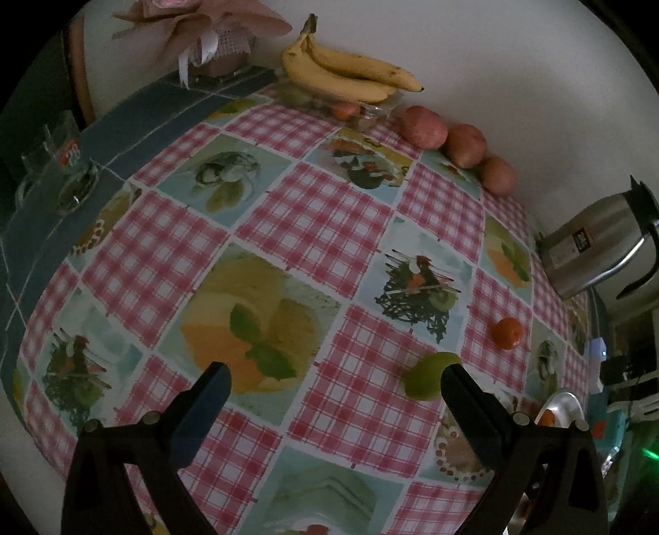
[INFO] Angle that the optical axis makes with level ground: 61°
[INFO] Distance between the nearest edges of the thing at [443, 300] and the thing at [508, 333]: 55 mm
